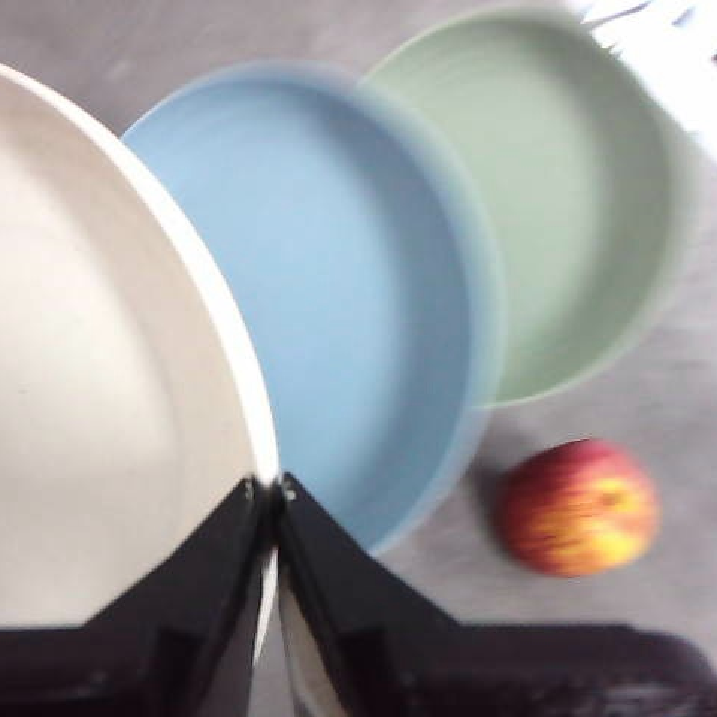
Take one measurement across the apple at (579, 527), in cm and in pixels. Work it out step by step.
Physical span ≈ 6.9 cm
Opposite edges: (557, 446), (592, 573)
Apparent span = √((592 − 557)² + (573 − 446)²) = 132 px
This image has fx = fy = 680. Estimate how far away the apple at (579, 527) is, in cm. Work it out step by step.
Depth = focal length × physical span / apparent span = 680 × 6.9 / 132 = 35.5 cm
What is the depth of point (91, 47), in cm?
48.4
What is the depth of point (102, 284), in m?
0.156
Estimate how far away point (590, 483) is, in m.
0.368
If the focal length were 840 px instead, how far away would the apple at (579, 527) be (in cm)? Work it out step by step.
Depth = focal length × physical span / apparent span = 840 × 6.9 / 132 = 43.9 cm
